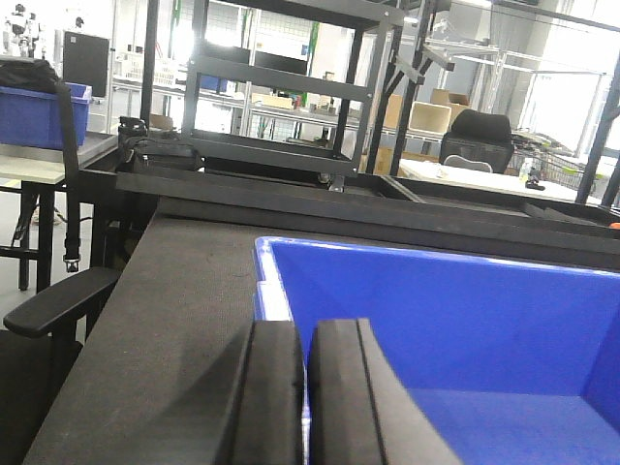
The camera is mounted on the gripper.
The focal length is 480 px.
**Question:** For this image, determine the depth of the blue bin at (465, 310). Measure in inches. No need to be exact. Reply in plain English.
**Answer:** Somewhere near 22 in.

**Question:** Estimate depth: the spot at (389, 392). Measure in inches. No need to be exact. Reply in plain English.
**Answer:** 3 in from the camera.

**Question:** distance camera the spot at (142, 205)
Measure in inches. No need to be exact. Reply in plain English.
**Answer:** It's about 57 in away.

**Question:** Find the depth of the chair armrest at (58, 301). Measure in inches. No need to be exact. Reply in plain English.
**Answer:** The depth is 34 in.

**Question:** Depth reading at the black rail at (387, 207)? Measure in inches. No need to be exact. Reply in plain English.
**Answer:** 44 in from the camera.

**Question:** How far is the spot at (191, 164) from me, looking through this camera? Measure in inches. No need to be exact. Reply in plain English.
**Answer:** I'd estimate 65 in.

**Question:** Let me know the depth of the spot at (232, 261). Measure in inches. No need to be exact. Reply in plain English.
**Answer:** 35 in, roughly.

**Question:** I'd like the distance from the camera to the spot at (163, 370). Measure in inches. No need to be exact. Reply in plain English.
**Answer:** Approximately 22 in.

